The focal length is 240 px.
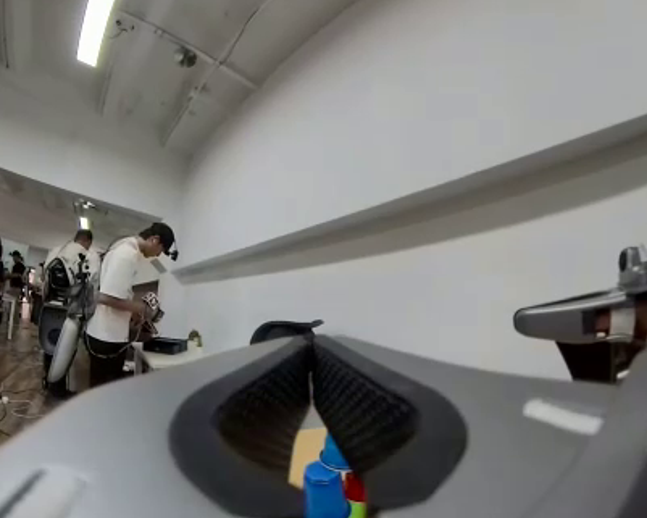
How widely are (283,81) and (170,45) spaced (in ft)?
3.771

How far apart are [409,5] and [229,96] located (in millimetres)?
1807

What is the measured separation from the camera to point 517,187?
0.706 m

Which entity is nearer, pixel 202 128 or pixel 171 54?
pixel 171 54

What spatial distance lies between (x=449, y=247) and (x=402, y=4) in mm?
1381

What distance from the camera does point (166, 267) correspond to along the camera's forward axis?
2.509 meters

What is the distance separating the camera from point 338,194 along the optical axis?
3.434ft

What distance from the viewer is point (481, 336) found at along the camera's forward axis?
2.439ft

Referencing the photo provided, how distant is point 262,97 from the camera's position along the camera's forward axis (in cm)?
175.5

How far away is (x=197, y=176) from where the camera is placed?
8.067 feet

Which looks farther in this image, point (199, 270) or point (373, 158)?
point (199, 270)

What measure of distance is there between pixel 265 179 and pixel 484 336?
4.582 feet

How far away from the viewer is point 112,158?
6.854 ft

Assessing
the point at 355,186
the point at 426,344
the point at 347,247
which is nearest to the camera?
the point at 426,344

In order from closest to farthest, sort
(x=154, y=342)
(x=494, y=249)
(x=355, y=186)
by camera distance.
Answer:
(x=494, y=249) → (x=355, y=186) → (x=154, y=342)

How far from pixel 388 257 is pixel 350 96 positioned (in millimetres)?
840

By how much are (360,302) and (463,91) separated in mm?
946

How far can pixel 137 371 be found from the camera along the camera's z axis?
1.496 meters

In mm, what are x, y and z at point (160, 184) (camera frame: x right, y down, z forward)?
(-2049, -887, 2560)

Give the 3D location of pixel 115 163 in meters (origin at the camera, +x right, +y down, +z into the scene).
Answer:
(-2.450, -1.049, 2.120)

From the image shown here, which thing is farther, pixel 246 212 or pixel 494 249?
pixel 246 212

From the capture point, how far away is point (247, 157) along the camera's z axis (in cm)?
170.0

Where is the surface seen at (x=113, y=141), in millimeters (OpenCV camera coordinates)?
(-2525, -1344, 2081)
